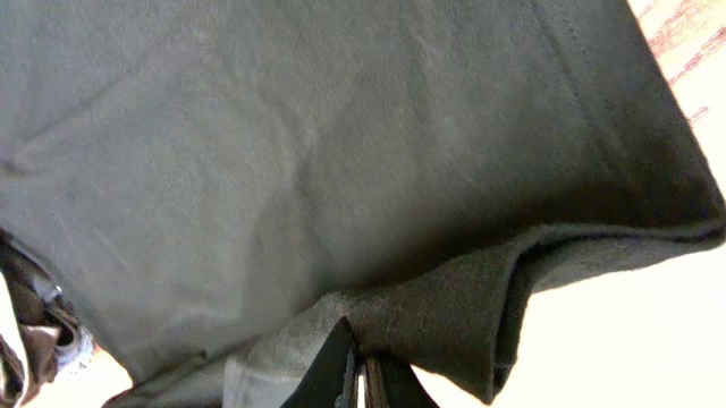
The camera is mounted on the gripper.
1. Of the two, pixel 651,27 and pixel 564,351, which is closest to the camera?
pixel 651,27
2. Which is further off, pixel 347,286 or pixel 694,144?
pixel 347,286
3. Report the depth value at pixel 491,196. I need it in centimeters. Digits only.
13.9
4. How far away from the viewer does pixel 238,82 sit (centimeters)? Digits only.
16.7
